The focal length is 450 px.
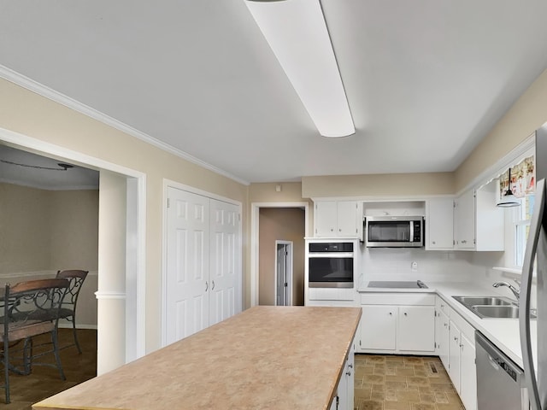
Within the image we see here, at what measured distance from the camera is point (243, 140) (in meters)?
4.06

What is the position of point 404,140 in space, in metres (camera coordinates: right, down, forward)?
(1.18, -0.58, 4.06)

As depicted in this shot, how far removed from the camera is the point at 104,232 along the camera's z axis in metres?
4.20

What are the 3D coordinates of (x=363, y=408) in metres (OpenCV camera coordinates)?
(0.77, 1.74, 3.86)

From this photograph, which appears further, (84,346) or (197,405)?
(84,346)

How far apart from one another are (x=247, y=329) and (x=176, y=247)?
1984mm

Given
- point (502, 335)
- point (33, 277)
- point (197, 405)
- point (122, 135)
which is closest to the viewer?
point (197, 405)

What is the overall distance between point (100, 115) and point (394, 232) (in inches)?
159

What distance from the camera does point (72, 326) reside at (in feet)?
25.3

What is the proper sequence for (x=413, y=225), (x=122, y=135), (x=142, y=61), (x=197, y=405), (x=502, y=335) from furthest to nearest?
(x=413, y=225), (x=122, y=135), (x=502, y=335), (x=142, y=61), (x=197, y=405)

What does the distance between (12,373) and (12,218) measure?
3.04 metres

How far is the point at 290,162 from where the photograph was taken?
5.16 meters

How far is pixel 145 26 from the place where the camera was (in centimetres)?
188

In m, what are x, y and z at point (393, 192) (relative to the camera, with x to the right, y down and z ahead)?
(1.59, -0.16, 5.99)

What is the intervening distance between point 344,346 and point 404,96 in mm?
1558

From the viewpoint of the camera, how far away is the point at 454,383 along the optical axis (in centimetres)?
421

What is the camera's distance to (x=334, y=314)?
10.5 ft

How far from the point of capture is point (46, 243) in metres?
7.73

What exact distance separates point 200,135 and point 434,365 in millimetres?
3728

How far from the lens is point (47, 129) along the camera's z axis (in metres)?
2.77

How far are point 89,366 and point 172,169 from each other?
8.63 ft

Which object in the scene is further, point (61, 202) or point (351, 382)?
point (61, 202)
